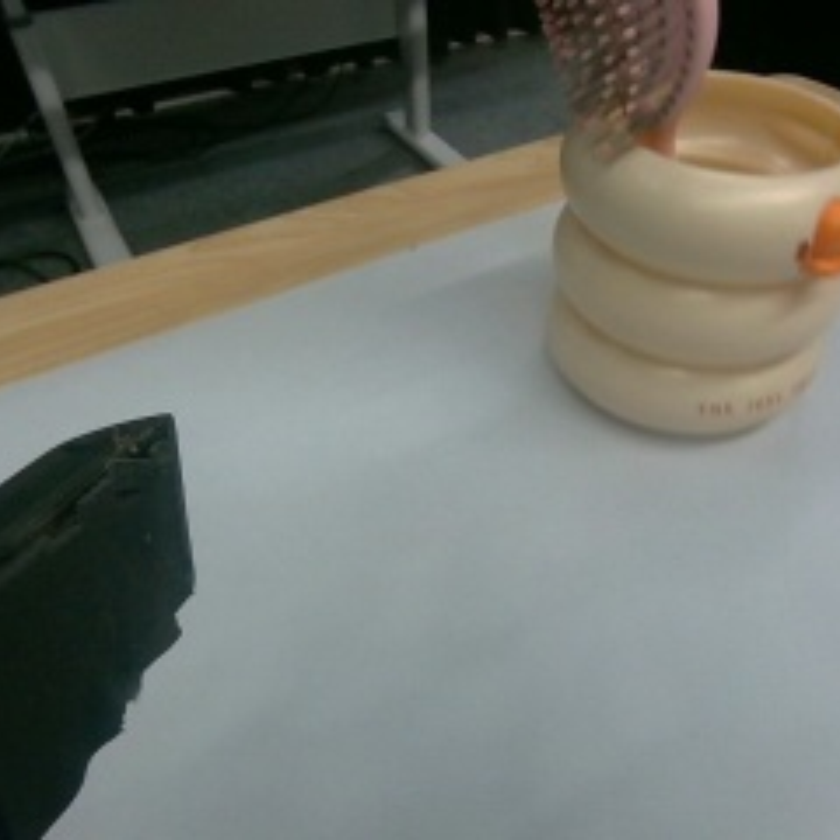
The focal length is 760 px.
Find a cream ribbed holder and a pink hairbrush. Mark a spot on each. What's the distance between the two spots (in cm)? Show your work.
Cream ribbed holder: at (708, 236), depth ≈ 21.7 cm
Pink hairbrush: at (631, 43), depth ≈ 20.3 cm
Gap in the image plane ≈ 5.4 cm
Depth gap = 21.7 - 20.3 = 1.4 cm
Distance = √(gap in the image plane² + depth gap²) = √(5.4² + 1.4²) = 5.6 cm
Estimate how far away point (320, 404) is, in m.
0.29
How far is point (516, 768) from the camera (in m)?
0.19
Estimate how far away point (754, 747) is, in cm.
19.7
